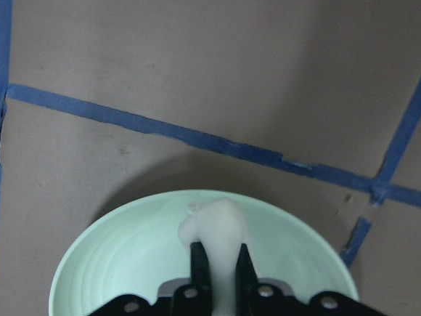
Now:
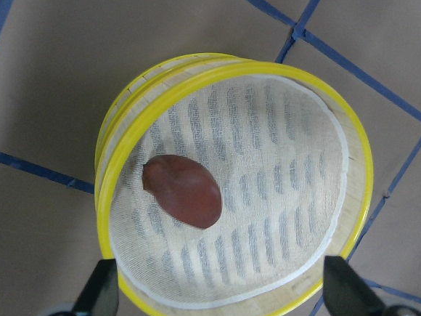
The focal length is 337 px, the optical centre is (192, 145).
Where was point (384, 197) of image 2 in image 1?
out of view
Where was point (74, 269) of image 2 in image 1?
out of view
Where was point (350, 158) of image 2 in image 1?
out of view
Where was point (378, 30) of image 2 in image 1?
out of view
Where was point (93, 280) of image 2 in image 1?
on the gripper
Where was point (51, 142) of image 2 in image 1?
out of view
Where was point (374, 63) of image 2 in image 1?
out of view
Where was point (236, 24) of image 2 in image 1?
out of view
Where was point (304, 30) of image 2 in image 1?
out of view
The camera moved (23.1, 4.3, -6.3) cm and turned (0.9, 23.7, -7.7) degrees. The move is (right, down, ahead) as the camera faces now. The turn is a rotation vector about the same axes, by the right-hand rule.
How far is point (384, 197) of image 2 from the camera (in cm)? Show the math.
Match in image 1: out of view, so can't triangulate
Depth by eye ≈ 45.6 cm
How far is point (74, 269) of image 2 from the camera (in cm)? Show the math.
Match in image 1: out of view, so can't triangulate
Depth by eye ≈ 36.4 cm
